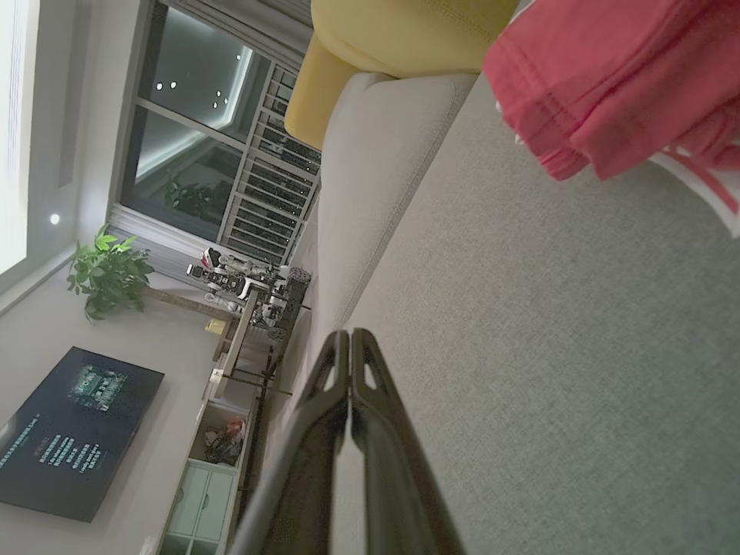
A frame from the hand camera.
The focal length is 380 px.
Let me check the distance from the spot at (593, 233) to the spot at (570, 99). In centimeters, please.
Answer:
7.6 cm
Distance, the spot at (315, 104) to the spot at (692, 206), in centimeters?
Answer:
292.2 cm
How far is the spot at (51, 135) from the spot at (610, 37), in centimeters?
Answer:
408.9 cm
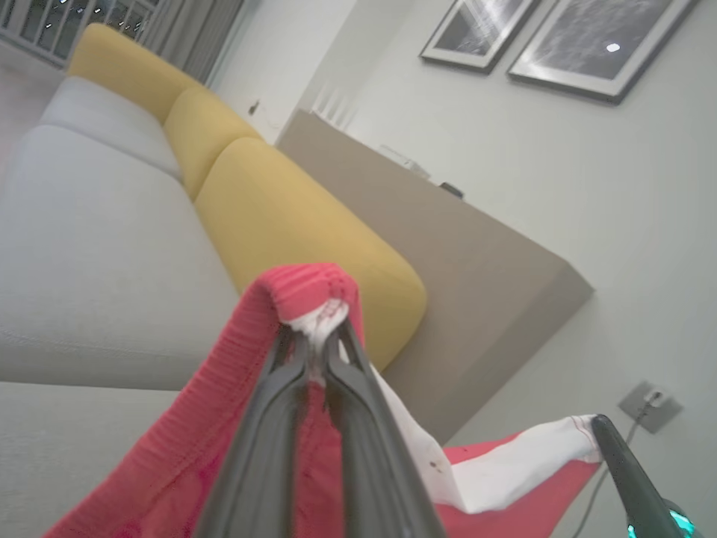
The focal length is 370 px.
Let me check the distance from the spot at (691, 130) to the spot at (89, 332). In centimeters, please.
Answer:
140.8 cm
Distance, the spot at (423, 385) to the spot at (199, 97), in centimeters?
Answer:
211.3 cm
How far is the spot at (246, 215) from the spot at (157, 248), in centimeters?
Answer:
37.4 cm
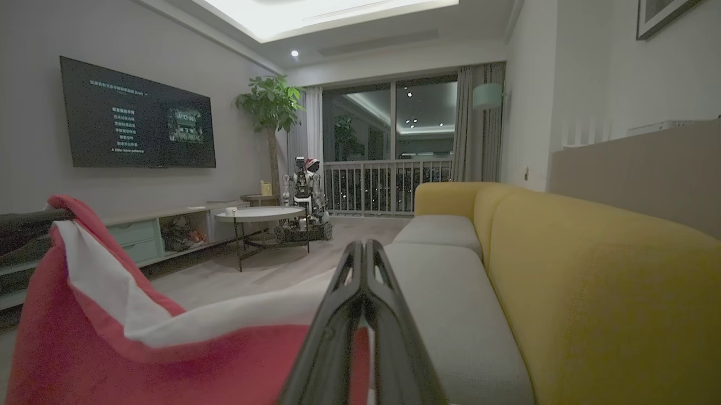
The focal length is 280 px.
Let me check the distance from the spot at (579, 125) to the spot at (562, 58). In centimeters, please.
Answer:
39.4 cm
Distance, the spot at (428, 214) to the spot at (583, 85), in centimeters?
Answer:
163.8 cm
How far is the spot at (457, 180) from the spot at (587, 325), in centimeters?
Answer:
338.1 cm
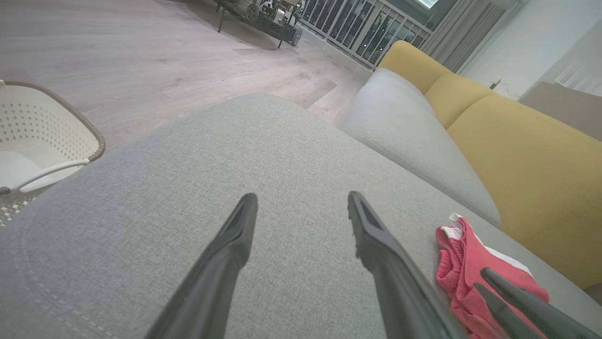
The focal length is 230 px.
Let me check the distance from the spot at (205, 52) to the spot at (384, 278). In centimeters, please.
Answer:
169.8 cm
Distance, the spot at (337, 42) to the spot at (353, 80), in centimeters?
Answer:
114.4 cm
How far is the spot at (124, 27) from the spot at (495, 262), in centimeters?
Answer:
175.5 cm
